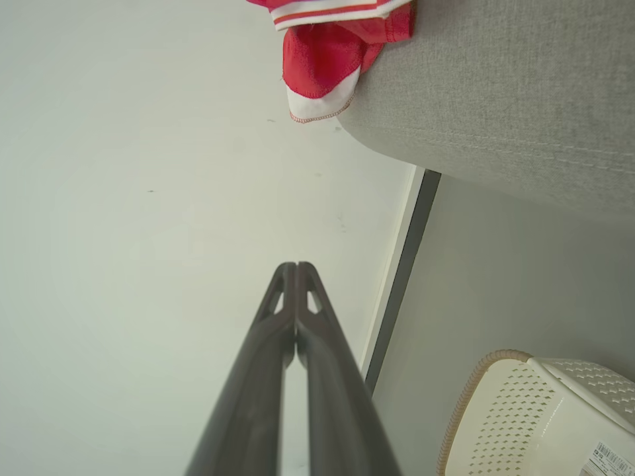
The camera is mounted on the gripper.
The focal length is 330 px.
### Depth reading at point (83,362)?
693 mm

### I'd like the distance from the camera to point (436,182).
705 mm

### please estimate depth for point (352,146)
641 mm

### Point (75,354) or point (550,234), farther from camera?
point (75,354)

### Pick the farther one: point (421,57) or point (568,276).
point (568,276)

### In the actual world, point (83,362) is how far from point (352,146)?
769 mm

